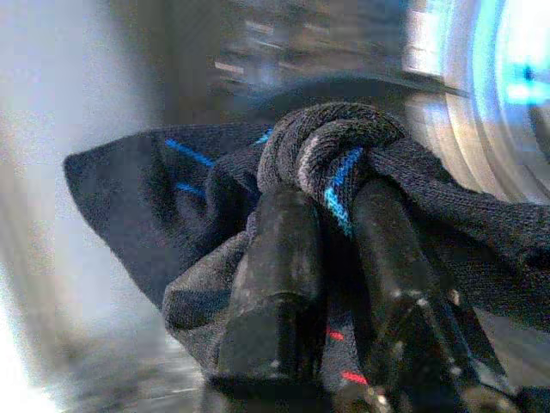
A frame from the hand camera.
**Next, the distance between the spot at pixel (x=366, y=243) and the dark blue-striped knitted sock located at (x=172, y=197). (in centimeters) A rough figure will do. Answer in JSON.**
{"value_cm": 7}

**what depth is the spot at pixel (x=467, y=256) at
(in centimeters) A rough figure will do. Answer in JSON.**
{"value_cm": 8}

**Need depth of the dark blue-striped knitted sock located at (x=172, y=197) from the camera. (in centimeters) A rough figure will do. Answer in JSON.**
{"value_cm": 12}

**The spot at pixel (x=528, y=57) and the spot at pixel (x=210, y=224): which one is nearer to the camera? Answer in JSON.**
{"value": "spot at pixel (x=210, y=224)"}

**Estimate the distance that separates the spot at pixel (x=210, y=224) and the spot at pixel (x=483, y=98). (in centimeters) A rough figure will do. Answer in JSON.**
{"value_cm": 44}

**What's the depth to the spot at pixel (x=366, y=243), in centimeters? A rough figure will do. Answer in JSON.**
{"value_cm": 7}

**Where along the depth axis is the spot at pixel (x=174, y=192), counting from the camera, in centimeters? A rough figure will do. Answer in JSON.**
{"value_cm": 12}

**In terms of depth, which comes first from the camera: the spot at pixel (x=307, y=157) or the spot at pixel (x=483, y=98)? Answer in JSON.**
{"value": "spot at pixel (x=307, y=157)"}

